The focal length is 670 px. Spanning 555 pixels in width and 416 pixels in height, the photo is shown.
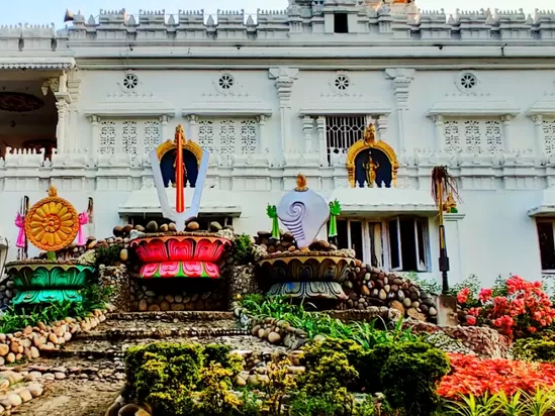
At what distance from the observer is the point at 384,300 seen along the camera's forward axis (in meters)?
12.7

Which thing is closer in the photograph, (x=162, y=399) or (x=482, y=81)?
(x=162, y=399)

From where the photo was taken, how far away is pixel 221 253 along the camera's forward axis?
12.9 metres

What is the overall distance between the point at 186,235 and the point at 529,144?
41.7ft

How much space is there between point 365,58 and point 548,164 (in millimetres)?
6185

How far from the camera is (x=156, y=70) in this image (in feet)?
65.6

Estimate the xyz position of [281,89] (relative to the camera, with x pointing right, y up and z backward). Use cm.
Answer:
(6, 358, -2026)

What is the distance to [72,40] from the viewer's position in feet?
63.6

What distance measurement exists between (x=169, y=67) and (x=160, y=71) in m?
0.30

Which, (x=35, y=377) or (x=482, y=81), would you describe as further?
(x=482, y=81)

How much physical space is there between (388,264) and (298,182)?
3.38 meters

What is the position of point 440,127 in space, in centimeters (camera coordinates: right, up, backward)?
(476, 242, -2080)

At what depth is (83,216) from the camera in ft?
49.1

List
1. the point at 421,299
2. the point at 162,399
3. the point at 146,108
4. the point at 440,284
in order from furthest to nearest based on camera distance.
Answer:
the point at 146,108 > the point at 440,284 > the point at 421,299 > the point at 162,399

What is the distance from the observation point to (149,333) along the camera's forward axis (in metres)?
9.81

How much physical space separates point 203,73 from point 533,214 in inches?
389

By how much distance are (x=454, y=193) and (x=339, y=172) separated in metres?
2.77

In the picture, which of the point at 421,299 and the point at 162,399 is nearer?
the point at 162,399

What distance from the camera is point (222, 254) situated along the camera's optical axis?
43.1ft

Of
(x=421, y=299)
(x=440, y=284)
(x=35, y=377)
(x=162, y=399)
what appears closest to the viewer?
(x=162, y=399)

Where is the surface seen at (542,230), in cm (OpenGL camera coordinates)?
(636, -54, -1738)

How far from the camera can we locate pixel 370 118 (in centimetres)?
2070

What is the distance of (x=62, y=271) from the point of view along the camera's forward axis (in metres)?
11.9
